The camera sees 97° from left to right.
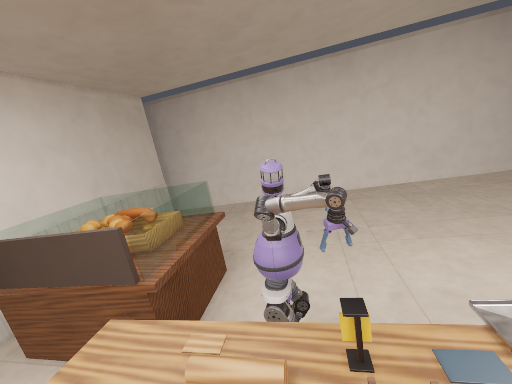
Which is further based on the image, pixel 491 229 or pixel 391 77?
pixel 391 77

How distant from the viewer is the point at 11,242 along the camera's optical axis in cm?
183.1

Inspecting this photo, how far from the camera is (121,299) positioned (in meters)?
1.79

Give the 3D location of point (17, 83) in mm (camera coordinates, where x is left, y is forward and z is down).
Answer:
(3226, 3040, -1468)

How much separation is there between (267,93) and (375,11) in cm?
277.5

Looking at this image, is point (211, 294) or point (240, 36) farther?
point (240, 36)

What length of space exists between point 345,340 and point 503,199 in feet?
15.72

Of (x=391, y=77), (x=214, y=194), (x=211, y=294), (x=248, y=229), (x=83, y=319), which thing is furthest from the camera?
(x=214, y=194)

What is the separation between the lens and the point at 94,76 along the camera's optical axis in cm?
361.4

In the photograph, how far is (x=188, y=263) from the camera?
7.550ft

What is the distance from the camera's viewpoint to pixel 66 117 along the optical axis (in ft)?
11.86

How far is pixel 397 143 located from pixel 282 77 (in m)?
3.16

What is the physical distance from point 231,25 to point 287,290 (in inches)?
123.01

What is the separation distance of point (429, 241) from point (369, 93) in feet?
12.00

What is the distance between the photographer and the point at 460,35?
456.7 centimetres

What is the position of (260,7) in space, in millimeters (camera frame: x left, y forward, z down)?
(-52, 2577, -2115)

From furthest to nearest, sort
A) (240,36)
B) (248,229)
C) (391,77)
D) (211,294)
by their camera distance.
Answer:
(391,77), (248,229), (240,36), (211,294)

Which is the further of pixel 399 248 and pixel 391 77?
pixel 391 77

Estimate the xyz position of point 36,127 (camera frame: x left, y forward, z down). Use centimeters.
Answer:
(311.6, 319.1, -91.6)

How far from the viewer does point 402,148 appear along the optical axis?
209.57 inches

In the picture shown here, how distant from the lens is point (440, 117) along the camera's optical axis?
16.428ft

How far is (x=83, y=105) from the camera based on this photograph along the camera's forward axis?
3.92 meters

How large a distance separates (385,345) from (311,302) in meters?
1.59
